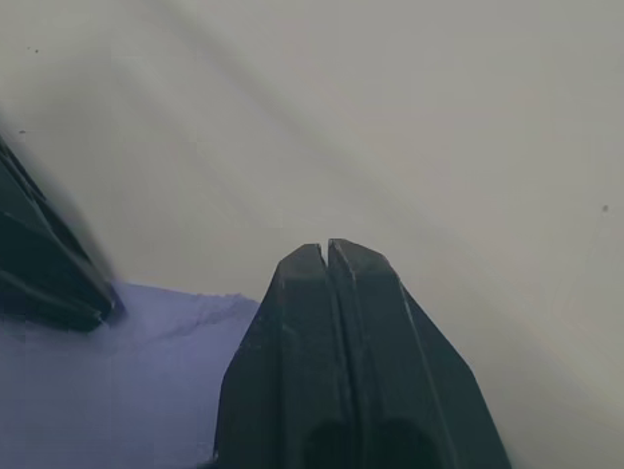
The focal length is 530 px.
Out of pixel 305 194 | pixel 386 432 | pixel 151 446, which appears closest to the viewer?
pixel 386 432

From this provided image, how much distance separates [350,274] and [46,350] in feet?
0.180

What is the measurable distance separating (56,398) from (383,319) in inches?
2.22

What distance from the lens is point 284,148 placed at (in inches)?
4.93

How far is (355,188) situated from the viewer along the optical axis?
4.74 inches

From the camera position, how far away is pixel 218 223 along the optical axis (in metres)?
0.112

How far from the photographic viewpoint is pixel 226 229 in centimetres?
11.1

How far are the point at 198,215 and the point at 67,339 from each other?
1.42 inches

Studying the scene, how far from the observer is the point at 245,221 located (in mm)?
113

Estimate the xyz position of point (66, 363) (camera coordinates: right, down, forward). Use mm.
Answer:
(-42, 22, 89)

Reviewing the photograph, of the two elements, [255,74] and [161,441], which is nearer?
[161,441]

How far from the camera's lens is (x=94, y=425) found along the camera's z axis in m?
0.084

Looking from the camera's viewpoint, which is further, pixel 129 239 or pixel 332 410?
pixel 129 239

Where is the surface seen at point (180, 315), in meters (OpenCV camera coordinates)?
(-0.024, 0.015, 0.095)

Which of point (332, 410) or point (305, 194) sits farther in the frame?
point (305, 194)

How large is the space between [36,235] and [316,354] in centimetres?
5.0

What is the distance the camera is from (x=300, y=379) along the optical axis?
2.43 inches

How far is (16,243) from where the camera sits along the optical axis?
0.081 metres

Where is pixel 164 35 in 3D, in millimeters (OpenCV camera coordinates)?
(-42, -56, 143)

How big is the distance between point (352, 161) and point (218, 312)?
50 mm

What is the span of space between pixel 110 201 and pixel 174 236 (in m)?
0.018

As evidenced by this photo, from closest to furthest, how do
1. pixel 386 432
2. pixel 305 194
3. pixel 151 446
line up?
1. pixel 386 432
2. pixel 151 446
3. pixel 305 194

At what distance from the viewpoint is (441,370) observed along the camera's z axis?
0.067 m
